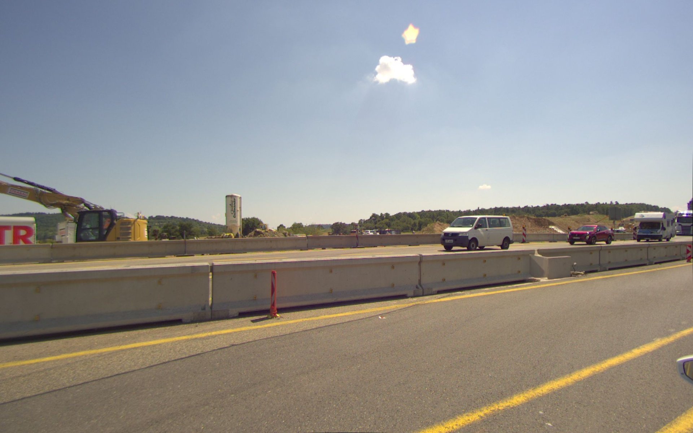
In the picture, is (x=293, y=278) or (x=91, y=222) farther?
(x=91, y=222)

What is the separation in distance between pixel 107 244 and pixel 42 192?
698 centimetres

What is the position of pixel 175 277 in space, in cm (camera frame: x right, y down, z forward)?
(-252, 81, 515)

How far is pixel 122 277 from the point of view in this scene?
189 inches

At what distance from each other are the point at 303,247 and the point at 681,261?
1578 cm

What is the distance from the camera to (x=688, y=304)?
6.40 metres

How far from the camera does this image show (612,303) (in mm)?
6387

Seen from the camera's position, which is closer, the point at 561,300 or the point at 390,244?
the point at 561,300

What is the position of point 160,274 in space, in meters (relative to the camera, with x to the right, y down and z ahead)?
(-2.68, 0.76, 5.05)

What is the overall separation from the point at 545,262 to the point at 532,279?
4.42 ft

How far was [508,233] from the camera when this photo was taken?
2166 cm

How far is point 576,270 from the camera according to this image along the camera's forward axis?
10.4 meters

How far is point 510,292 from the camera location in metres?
7.11

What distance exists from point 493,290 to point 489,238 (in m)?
13.9

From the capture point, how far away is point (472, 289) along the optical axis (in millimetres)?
7360

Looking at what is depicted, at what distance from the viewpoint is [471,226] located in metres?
19.6

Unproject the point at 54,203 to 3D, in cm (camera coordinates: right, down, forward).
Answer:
(-1669, -84, 2013)

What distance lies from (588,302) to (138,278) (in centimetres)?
742

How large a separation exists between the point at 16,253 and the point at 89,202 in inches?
259

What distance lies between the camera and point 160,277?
198 inches

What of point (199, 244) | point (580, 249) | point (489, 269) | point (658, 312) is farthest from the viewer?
point (199, 244)

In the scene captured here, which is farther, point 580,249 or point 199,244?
point 199,244

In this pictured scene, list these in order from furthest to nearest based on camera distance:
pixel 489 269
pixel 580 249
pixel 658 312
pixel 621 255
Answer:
1. pixel 621 255
2. pixel 580 249
3. pixel 489 269
4. pixel 658 312
